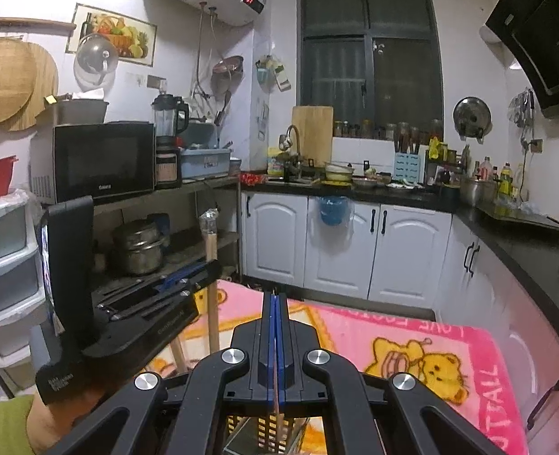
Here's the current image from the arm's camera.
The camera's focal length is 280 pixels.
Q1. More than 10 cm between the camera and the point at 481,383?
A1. yes

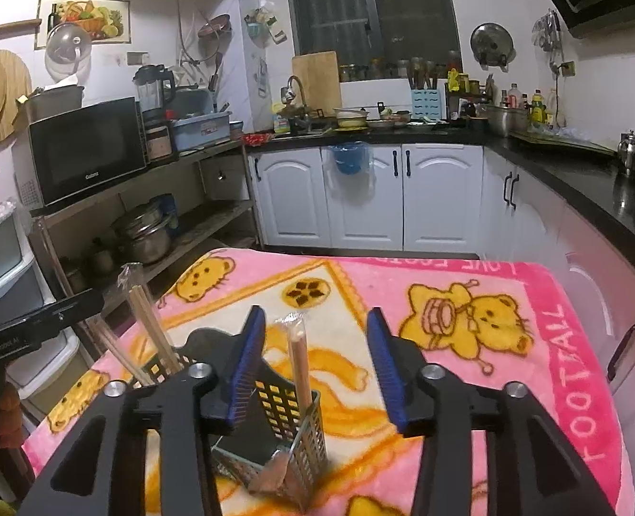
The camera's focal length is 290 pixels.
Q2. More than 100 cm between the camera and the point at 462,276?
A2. no

